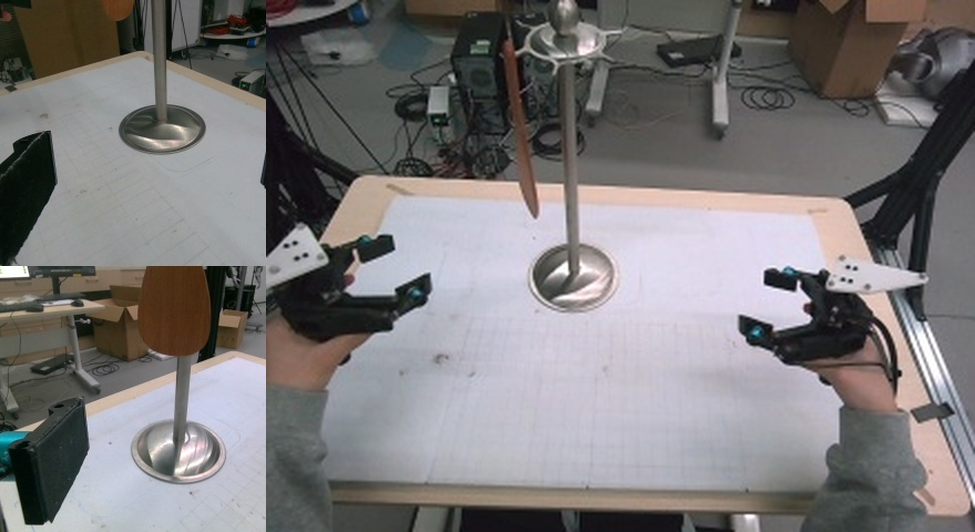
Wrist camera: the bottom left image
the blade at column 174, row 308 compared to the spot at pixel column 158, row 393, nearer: The blade at column 174, row 308.
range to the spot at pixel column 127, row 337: 2.39 meters.
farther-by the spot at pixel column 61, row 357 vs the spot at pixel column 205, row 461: 2.18 meters.
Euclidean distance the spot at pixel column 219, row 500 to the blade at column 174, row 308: 0.23 meters.
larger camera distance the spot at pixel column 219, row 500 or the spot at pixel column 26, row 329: The spot at pixel column 26, row 329.
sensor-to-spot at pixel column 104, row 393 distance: 1.93 meters.
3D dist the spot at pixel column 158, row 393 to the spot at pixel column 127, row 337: 1.94 meters.
